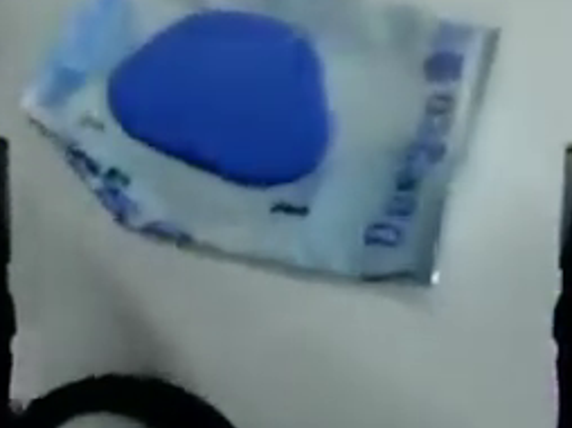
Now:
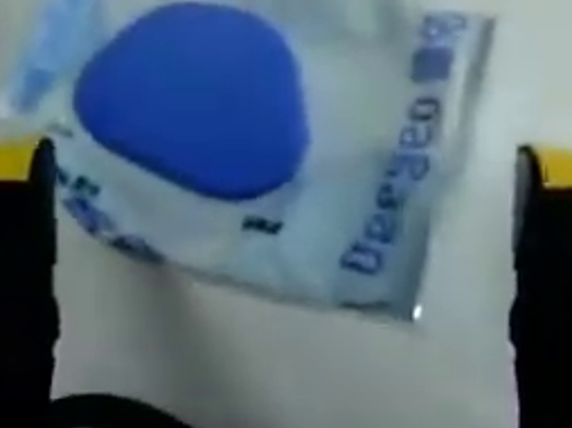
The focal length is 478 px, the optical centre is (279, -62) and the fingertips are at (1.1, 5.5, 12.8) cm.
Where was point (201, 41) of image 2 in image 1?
[230, 46]
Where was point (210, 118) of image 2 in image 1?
[241, 113]
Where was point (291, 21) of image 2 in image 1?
[317, 29]
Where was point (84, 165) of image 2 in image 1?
[115, 157]
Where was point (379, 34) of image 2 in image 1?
[394, 42]
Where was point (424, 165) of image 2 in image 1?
[439, 152]
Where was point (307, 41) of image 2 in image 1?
[331, 47]
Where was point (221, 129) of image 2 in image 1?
[252, 123]
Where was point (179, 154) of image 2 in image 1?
[209, 146]
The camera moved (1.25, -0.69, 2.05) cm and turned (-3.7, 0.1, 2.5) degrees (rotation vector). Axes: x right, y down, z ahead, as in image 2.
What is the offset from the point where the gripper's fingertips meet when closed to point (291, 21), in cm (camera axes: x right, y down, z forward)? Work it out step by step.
Match in image 1: (317, 29)
Lens distortion: small
Without the rotation = (317, 29) rotated by (3.7, -0.1, -2.5) degrees = (319, -4)
Shift in x = 319 - 291 = 28 px
Pixels from centre = 319 - 279 = 40 px
Depth = (focal length * move right - pixels from centre * move ahead) / shift = (478 * 1.25 - 40 * 2.05) / 28 = (597.5 - 82) / 28 = 515.5 / 28 = 18.4 cm
Right of the camera = (x - centre x) * depth / focal length = (291 - 279) * 18.4 / 478 = 0.5 cm
Down from the camera = (y - centre y) * depth / focal length = (21 - (-62)) * 18.4 / 478 = 3.2 cm
Offset = (right, down, depth) - fingertips = (0.5, 3.2, 18.4) - (1.1, 5.5, 12.8) = (-0.6, -2.3, 5.6) cm
Between the fingers? no
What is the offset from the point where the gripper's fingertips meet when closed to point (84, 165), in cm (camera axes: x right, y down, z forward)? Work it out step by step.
Match in image 1: (115, 157)
Lens distortion: too large to triangulate
Estimated depth: about 16.9 cm
Right of the camera: about -8.0 cm
Down from the camera: about 9.4 cm
Offset = (right, down, depth) - fingertips = (-8.0, 9.4, 16.9) - (1.1, 5.5, 12.8) = (-9.1, 3.9, 4.1) cm
Between the fingers? no
